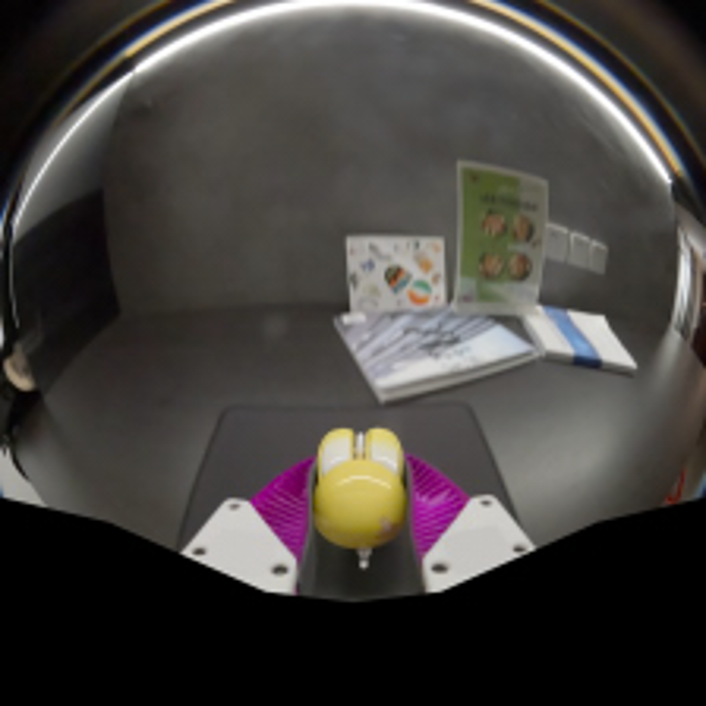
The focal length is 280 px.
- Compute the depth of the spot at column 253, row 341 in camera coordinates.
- 0.461 m
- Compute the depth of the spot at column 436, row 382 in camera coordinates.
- 0.346 m
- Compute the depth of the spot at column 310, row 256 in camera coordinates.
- 0.557 m
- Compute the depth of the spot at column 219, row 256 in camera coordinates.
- 0.549 m
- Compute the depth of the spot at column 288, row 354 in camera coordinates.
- 0.425 m
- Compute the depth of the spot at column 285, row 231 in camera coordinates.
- 0.527 m
